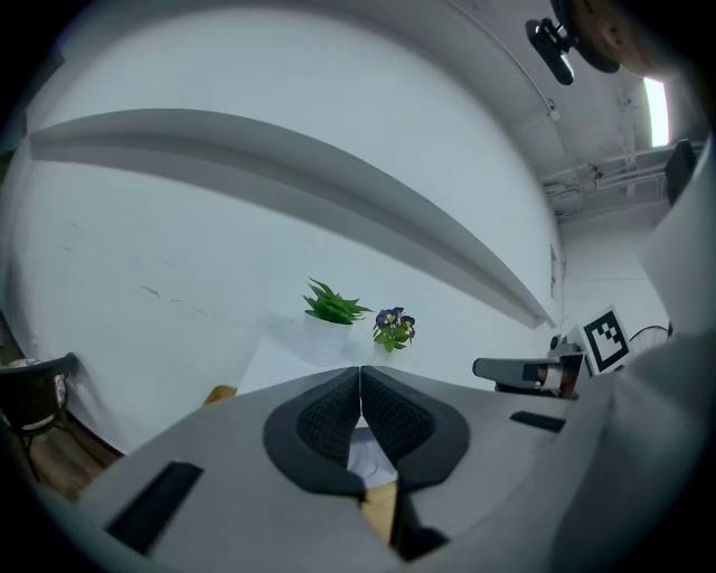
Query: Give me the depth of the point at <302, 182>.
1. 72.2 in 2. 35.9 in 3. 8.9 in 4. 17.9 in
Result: 4
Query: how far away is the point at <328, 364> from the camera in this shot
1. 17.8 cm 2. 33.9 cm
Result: 2
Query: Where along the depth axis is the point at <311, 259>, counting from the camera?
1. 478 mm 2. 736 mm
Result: 1
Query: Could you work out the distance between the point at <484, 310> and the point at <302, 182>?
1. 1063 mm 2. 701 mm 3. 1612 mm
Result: 1
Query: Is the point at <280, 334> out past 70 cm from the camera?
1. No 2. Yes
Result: 1
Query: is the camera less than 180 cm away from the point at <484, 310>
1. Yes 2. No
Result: 1
